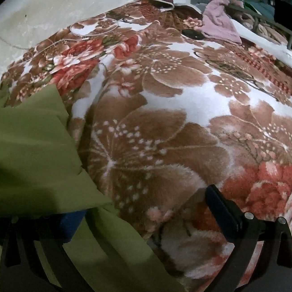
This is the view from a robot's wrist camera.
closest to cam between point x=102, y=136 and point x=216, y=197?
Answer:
point x=216, y=197
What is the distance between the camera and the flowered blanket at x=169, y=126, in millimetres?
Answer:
147
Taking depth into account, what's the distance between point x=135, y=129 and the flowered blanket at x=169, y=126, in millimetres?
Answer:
36
